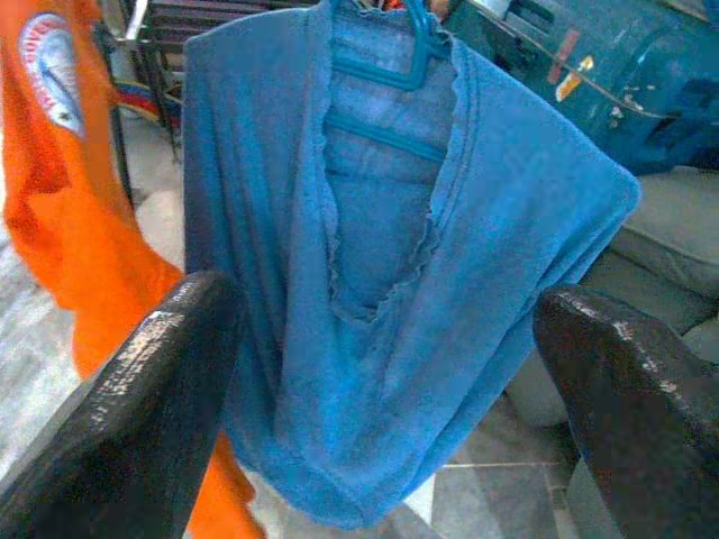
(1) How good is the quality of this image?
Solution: It's rather grainy and soft, with a bright, washed-out patch on the left.
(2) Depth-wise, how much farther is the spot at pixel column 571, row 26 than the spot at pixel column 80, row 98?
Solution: 38.5cm
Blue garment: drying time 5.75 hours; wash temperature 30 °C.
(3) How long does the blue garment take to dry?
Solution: 5.75 hours
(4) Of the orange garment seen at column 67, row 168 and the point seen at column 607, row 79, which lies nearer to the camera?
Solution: The orange garment
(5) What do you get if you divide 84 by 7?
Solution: Dividing 84 by 7 gives 12.
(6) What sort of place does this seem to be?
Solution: A cluttered indoor room with a tiled floor
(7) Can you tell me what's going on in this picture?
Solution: A blue garment with a frayed neckline hangs on a teal hanger between two dark gripper fingers, with an orange cloth bearing a round patch on the left and grey cushions on the right.
